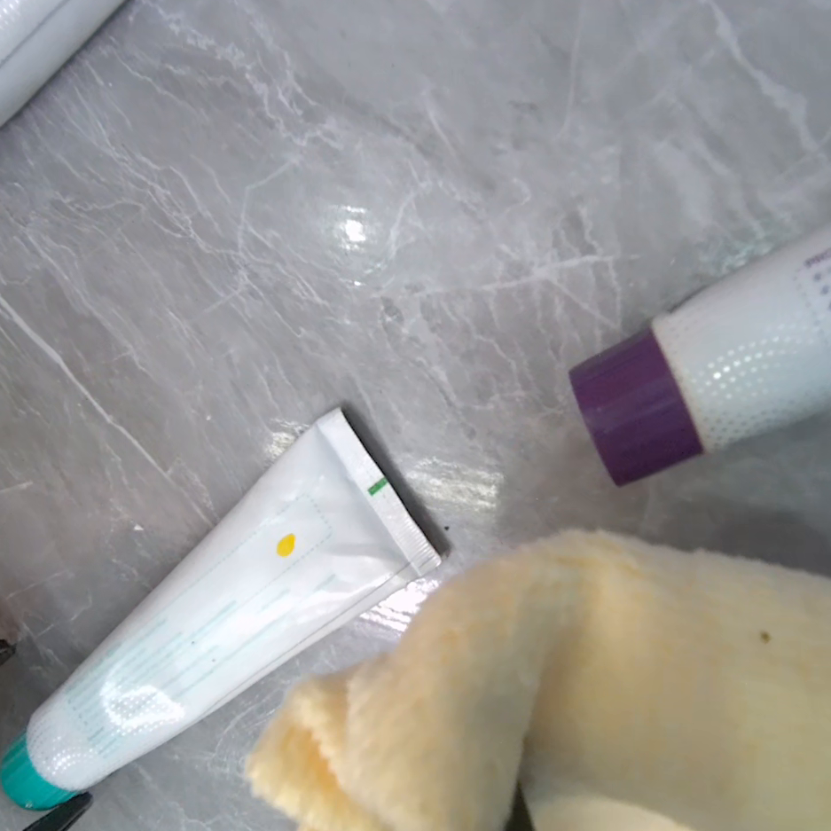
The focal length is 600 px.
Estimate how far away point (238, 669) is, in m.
0.18
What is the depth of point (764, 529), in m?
0.14
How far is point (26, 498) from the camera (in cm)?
20.8
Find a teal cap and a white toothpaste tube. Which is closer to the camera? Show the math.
Teal cap: at (28, 790), depth ~ 20.1 cm
White toothpaste tube: at (318, 543), depth ~ 17.3 cm
Comparison: 17.3 < 20.1
Answer: white toothpaste tube
